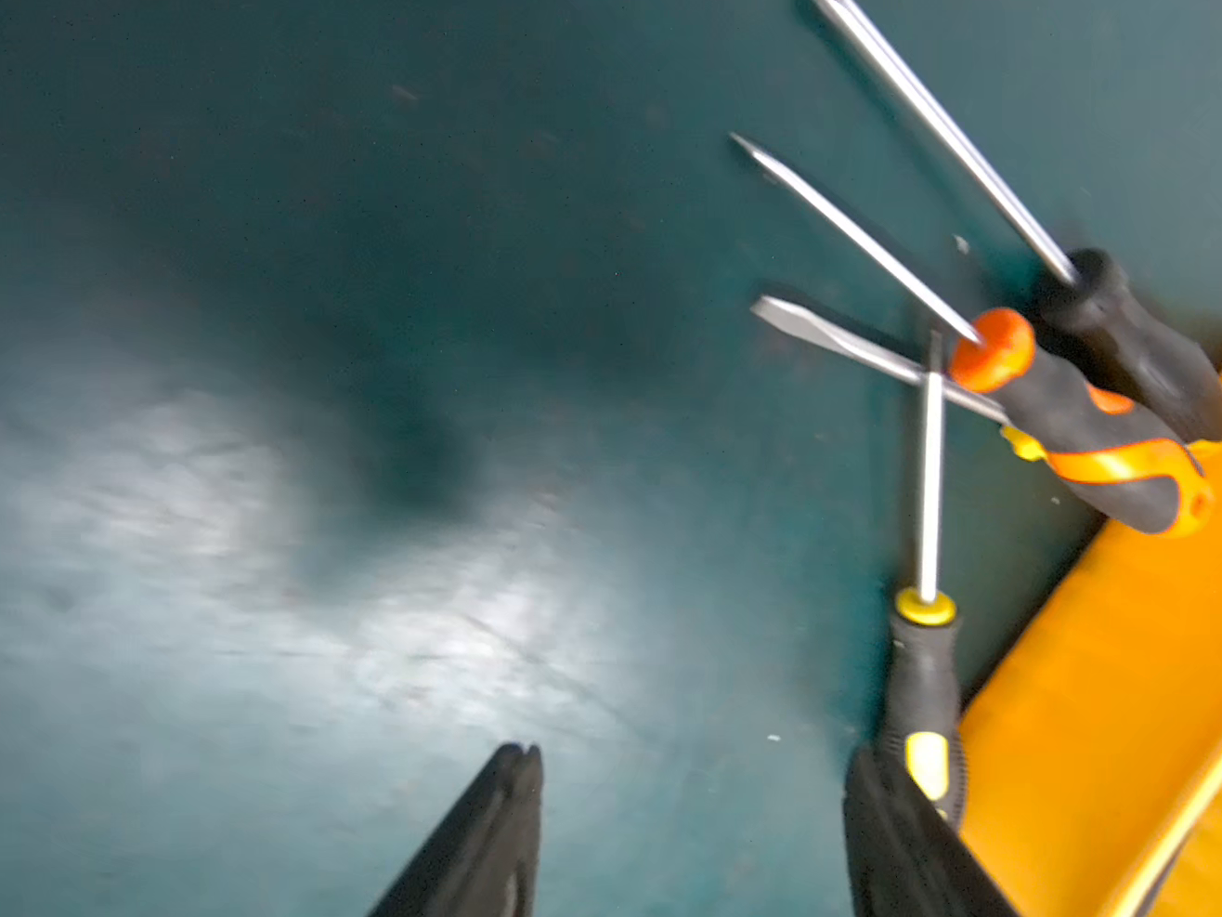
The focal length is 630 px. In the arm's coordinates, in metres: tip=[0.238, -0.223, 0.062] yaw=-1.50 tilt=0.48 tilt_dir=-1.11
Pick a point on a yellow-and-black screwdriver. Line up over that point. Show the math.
Yellow-and-black screwdriver: at (918, 733)
Spot straight below the gripper: (594, 606)
Error right in the picture ≈ 0.086 m
Error up in the picture ≈ -0.051 m
Picture right, in the arm's axes = (cos(yaw), sin(yaw)) = (cos(-1.50), sin(-1.50)) = (0.071, -0.997)
Picture up, in the arm's axes = (-sin(yaw), cos(yaw)) = (0.997, 0.071)
Move = error right × picture right + error up × picture up = 0.086 × (0.071, -0.997) + (-0.051) × (0.997, 0.071) = (-0.045, -0.089) m
New position = tip + move = (0.238, -0.223) + (-0.045, -0.089) = (0.193, -0.312) m
Length of the move = √((-0.045)² + (-0.089)²) = 0.100 m
Lined up to begin with (within 0.02 m)? 0.100 ≥ 0.02, so no
